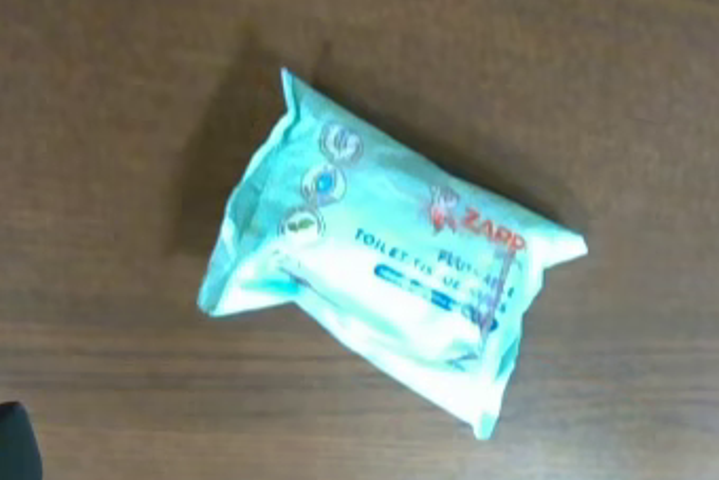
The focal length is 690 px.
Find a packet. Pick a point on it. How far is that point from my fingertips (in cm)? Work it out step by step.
Where the fingertips would meet: at (378, 439), depth ≈ 9.5 cm
Packet: at (364, 237), depth ≈ 21.9 cm
Forward = object depth − fingertip depth = 21.9 − 9.5 = 12.4 cm
Right of the fingertips ≈ -0.6 cm
Down from the fingertips ≈ -2.0 cm
Total distance = √(forward² + right² + down²) = √(12.4² + (-0.6)² + (-2.0)²) = 12.6 cm
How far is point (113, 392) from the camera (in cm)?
24.0
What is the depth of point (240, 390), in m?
0.249
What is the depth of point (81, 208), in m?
0.232
